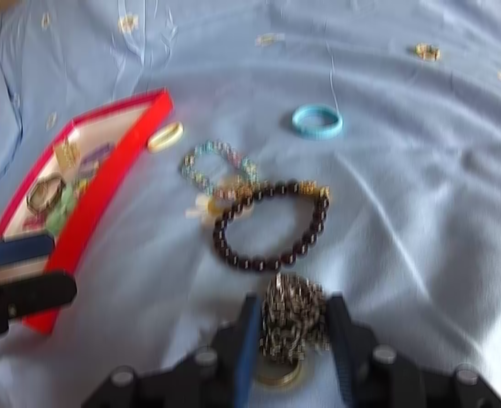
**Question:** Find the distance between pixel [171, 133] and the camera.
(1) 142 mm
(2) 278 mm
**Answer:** 2

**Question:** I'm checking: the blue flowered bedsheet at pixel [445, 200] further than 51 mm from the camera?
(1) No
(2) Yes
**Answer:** 2

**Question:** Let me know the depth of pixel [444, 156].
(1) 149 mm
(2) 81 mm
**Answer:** 1

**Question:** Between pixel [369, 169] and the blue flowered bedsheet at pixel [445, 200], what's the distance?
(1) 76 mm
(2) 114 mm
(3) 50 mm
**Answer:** 3

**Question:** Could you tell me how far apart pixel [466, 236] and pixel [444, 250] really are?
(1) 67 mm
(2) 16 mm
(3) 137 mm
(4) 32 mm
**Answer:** 2

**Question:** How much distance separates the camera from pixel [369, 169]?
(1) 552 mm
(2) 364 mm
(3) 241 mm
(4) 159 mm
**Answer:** 4

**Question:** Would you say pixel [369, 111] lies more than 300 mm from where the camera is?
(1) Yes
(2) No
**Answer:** 2

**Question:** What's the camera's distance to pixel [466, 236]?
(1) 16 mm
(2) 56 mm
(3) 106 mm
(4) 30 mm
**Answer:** 3

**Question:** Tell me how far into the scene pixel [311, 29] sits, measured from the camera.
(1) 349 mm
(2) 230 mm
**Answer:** 1

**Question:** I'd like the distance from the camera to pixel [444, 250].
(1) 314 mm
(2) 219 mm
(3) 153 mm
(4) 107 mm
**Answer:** 4

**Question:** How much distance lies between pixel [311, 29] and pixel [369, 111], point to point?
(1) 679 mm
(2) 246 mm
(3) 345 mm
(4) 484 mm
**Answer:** 2

